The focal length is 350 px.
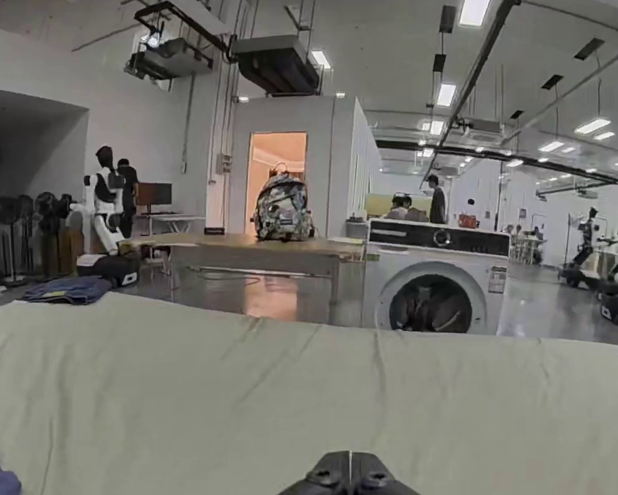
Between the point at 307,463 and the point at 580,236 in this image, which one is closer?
the point at 307,463

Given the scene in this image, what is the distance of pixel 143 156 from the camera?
18.073 ft

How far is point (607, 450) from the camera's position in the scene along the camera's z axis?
1.016 feet

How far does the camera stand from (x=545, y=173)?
591.3cm

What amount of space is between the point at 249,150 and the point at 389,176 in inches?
119.68

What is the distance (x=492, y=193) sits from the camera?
21.188 feet

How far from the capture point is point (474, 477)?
0.313 meters

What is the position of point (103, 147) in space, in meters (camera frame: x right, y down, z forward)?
(-2.282, -1.168, 3.459)

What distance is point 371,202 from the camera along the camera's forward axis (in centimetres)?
749.7

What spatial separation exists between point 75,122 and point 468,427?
5.830 meters

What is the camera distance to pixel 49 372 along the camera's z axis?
0.503 metres

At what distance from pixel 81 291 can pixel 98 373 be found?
0.532 meters

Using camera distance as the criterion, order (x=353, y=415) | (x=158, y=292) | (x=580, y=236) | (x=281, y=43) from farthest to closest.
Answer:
1. (x=580, y=236)
2. (x=281, y=43)
3. (x=158, y=292)
4. (x=353, y=415)

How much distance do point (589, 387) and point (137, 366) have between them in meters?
0.872

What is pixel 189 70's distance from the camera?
5703 mm

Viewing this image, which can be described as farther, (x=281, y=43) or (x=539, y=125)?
(x=539, y=125)

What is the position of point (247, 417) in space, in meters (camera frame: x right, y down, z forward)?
(-0.091, 0.233, 0.449)

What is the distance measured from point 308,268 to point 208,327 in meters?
0.621

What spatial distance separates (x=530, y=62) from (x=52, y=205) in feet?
30.982

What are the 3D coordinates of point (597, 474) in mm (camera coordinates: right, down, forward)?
(359, 273, 269)

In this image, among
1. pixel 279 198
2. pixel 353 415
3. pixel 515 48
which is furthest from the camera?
pixel 515 48

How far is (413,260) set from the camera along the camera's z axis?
134.3 cm

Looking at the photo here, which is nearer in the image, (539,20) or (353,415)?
(353,415)
